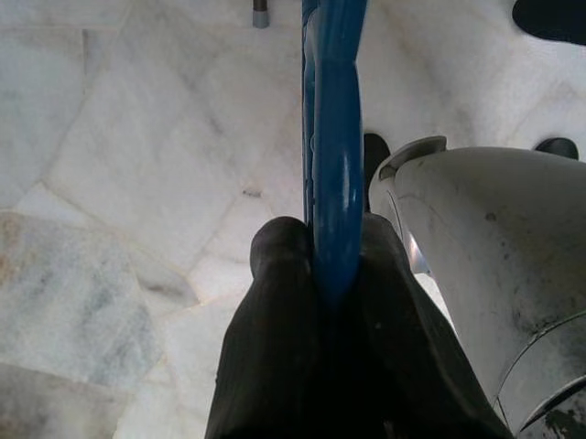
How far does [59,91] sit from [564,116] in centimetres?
82.8

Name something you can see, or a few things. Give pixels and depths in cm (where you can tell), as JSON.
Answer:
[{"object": "pale tiled floor", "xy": [138, 183], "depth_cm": 64.7}, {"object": "hanger", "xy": [334, 155]}]

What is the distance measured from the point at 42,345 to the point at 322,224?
0.875m

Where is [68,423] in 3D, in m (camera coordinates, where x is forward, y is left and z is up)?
(0.766, 0.480, -0.421)

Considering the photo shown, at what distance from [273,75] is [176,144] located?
20.1 cm

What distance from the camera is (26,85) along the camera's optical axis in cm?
63.2

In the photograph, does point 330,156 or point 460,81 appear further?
point 460,81

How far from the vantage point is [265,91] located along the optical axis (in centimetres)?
59.4

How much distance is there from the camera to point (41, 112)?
0.639 meters

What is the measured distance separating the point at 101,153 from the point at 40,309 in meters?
0.341

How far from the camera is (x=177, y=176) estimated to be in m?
0.637

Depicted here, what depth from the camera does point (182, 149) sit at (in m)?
0.627

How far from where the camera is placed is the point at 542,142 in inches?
22.65

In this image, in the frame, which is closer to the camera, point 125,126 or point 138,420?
point 125,126

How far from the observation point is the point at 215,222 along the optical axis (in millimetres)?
646

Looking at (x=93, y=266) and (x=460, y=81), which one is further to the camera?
(x=93, y=266)

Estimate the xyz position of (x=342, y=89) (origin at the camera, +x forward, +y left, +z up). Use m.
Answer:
(0.064, -0.008, 0.023)

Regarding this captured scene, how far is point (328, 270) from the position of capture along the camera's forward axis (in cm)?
6.7
